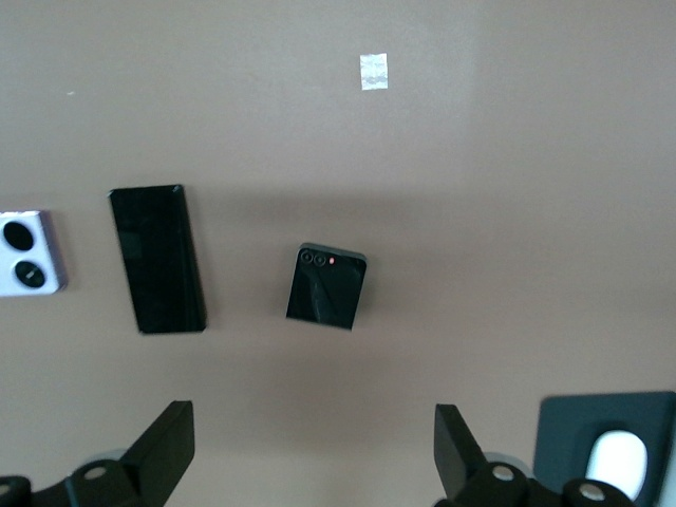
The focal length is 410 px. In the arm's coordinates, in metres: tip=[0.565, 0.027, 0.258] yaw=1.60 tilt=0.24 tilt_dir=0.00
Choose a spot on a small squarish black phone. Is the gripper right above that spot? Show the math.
Small squarish black phone: pixel (325, 286)
Spot straight below the gripper: (331, 234)
Error right in the picture: about -0.007 m
Error up in the picture: about -0.052 m
Picture right, in the arm's axes = (cos(yaw), sin(yaw)) = (cos(1.60), sin(1.60)) = (-0.029, 1.000)
Picture up, in the arm's axes = (-sin(yaw), cos(yaw)) = (-1.000, -0.029)
Move = error right * picture right + error up * picture up = -0.007 * (-0.029, 1.000) + (-0.052) * (-1.000, -0.029) = (0.052, -0.005) m
Target = tip + move = (0.565, 0.027) + (0.052, -0.005) = (0.617, 0.022) m
Distance to move = sqrt(0.052^2 + (-0.005)^2) = 0.052 m
Lined up (within 0.02 m)? 0.052 >= 0.02, so no
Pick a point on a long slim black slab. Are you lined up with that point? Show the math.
Long slim black slab: pixel (156, 259)
Spot straight below the gripper: (331, 234)
Error right in the picture: about -0.177 m
Error up in the picture: about -0.018 m
Picture right, in the arm's axes = (cos(yaw), sin(yaw)) = (cos(1.60), sin(1.60)) = (-0.029, 1.000)
Picture up, in the arm's axes = (-sin(yaw), cos(yaw)) = (-1.000, -0.029)
Move = error right * picture right + error up * picture up = -0.177 * (-0.029, 1.000) + (-0.018) * (-1.000, -0.029) = (0.023, -0.176) m
Target = tip + move = (0.565, 0.027) + (0.023, -0.176) = (0.588, -0.149) m
Distance to move = sqrt(0.023^2 + (-0.176)^2) = 0.177 m
Lined up (within 0.02 m)? 0.177 >= 0.02, so no
